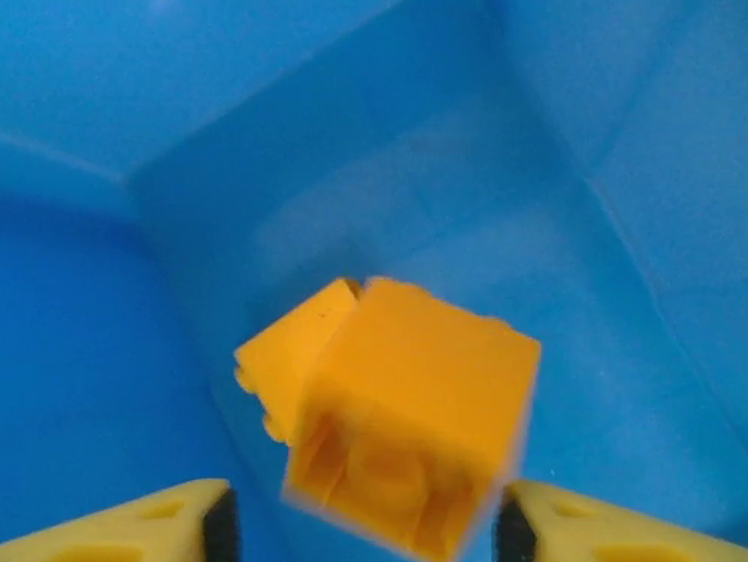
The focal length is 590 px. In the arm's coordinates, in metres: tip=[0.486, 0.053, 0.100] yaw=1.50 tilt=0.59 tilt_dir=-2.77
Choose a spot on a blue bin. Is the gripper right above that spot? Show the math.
Blue bin: at (153, 135)
Going straight down, the gripper lands at: (368, 506)
Offset right in the image ≈ -0.085 m
Offset up in the image ≈ 0.088 m
Image right, in the arm's axes = (cos(yaw), sin(yaw)) = (cos(1.50), sin(1.50)) = (0.071, 0.997)
Image up, in the arm's axes = (-sin(yaw), cos(yaw)) = (-0.997, 0.071)
Move = offset right × image right + offset up × image up = -0.085 × (0.071, 0.997) + 0.088 × (-0.997, 0.071) = (-0.094, -0.078) m
Goal = tip + move = (0.486, 0.053) + (-0.094, -0.078) = (0.392, -0.025) m
Distance to move = √((-0.094)² + (-0.078)²) = 0.122 m
Lined up (within 0.02 m)? 0.122 ≥ 0.02, so no
